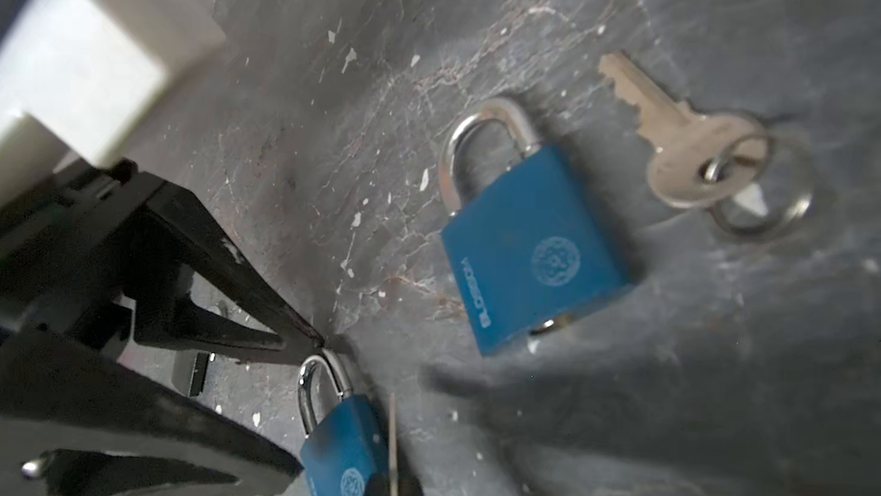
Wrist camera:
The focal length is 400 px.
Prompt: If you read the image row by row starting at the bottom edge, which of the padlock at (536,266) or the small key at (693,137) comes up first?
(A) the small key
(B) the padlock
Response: B

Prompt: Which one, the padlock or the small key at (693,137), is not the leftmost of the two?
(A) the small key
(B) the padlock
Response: A

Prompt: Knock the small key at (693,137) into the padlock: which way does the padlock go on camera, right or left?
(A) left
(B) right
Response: A

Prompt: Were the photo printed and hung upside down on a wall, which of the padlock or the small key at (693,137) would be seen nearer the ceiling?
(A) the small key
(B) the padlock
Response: B

